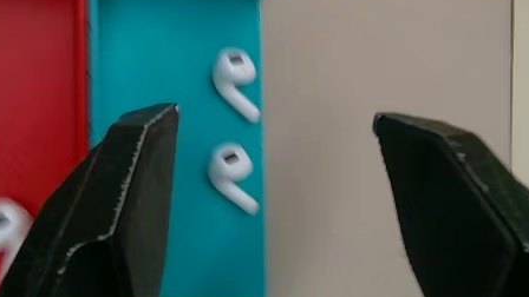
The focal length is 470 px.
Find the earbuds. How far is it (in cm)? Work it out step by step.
Pixel: (233, 83)
Opposite edges: (232, 49), (237, 112)
Size in the image = sqrt((237 - 232)^2 + (112 - 49)^2) = 63 px
True size ≈ 2.1 cm
Distance from the camera = focal length * true size / size in the image = 470 * 2.1 / 63 = 15.7 cm
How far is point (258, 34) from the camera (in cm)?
16.4
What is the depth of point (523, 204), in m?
0.065
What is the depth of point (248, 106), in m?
0.158
